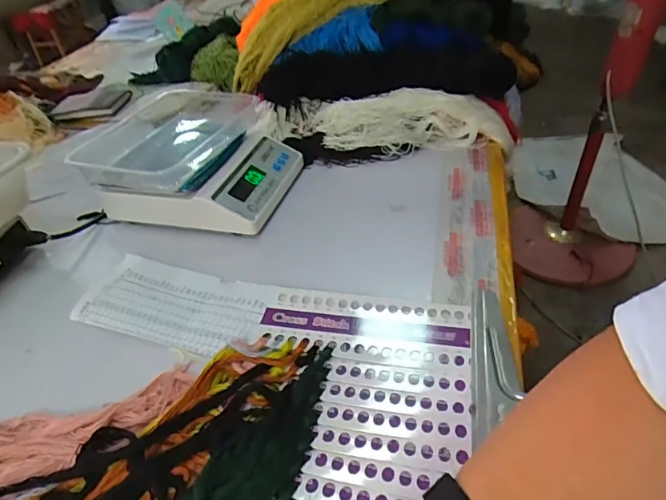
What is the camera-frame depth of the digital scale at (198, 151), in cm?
68.7
